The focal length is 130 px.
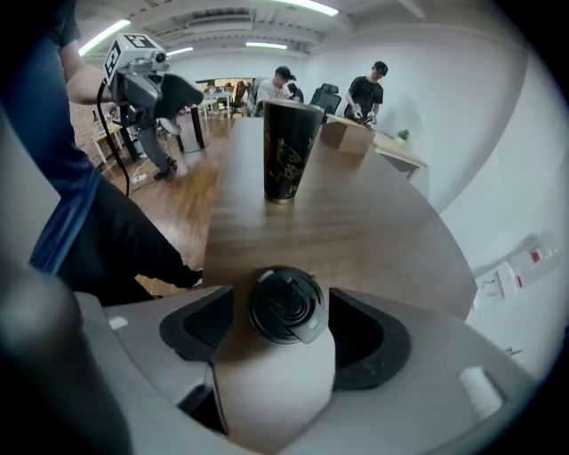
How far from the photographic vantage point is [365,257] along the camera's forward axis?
211 millimetres

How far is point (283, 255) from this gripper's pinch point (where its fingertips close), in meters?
0.090

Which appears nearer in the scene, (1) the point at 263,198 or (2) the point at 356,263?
(2) the point at 356,263

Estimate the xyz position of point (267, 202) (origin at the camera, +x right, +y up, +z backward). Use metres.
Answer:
(-0.031, 0.041, -0.259)

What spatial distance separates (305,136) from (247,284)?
20.9 cm

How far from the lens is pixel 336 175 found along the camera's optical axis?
36.6 cm

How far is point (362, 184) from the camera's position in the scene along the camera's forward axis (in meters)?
0.362

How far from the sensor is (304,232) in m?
0.227

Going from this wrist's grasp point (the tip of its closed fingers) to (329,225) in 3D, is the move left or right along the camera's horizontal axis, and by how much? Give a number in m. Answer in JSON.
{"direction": "right", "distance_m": 0.095}

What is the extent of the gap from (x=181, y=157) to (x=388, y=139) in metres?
2.852

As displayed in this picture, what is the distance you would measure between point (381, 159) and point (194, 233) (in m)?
1.388

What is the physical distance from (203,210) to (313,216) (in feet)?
3.931

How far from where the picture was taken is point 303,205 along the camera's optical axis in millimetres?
267

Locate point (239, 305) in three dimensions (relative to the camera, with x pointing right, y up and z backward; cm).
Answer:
(-5.4, -10.2, -14.7)

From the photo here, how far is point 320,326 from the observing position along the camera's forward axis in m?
0.102

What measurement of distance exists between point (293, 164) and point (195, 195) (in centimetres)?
142.6

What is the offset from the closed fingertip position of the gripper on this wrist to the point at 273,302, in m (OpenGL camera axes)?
(-0.001, -0.017, -0.001)

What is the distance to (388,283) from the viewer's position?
18.3cm

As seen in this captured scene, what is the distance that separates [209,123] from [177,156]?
2.121 meters

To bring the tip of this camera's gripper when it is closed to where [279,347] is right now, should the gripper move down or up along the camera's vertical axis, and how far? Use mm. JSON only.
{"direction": "down", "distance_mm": 92}

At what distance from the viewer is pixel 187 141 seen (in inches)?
79.96

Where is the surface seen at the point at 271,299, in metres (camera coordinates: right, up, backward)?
(-0.010, -0.067, -0.109)

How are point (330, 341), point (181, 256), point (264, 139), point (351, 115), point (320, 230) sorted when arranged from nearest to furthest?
1. point (330, 341)
2. point (264, 139)
3. point (320, 230)
4. point (181, 256)
5. point (351, 115)

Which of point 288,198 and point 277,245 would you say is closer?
point 277,245

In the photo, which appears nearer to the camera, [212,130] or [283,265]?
[283,265]

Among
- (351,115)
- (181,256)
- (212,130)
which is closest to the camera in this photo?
(181,256)

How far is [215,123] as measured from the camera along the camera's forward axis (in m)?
3.008
